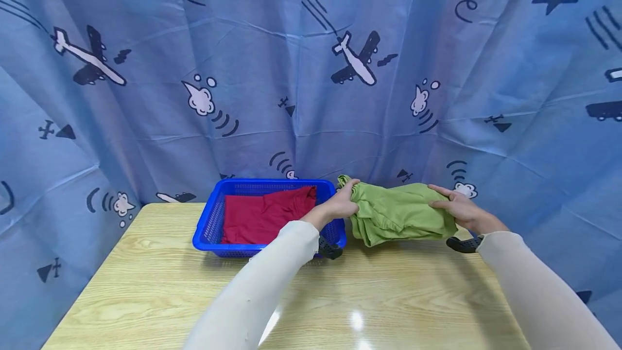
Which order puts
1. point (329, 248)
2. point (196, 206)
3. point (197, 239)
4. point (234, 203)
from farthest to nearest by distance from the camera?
1. point (196, 206)
2. point (234, 203)
3. point (197, 239)
4. point (329, 248)

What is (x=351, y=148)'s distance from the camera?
0.688 metres

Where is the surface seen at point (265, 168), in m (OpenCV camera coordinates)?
(-0.110, -0.025, 0.722)

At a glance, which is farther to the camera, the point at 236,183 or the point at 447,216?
the point at 236,183

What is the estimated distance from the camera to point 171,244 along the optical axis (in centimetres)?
63.2

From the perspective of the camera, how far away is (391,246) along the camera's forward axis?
653mm

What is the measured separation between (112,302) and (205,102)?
1.747ft

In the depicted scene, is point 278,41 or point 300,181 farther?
point 300,181

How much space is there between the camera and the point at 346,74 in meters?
0.579

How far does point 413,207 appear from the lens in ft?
1.899

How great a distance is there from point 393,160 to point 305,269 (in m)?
0.443

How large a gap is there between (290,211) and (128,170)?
50.3 centimetres

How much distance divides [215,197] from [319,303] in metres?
0.391

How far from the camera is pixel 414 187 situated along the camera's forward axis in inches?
24.28

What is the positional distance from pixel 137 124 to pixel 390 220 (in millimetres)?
715

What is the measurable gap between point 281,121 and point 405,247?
51.5 centimetres

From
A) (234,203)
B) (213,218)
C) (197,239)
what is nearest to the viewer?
(197,239)

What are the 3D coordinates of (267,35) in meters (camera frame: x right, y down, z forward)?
(-0.074, -0.340, 0.508)

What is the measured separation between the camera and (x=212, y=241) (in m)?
0.586

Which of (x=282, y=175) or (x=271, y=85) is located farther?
(x=282, y=175)

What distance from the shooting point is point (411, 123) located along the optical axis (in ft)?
2.171

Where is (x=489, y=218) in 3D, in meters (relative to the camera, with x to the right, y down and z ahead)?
(0.364, 0.093, 0.450)

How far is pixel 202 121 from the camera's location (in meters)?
0.610
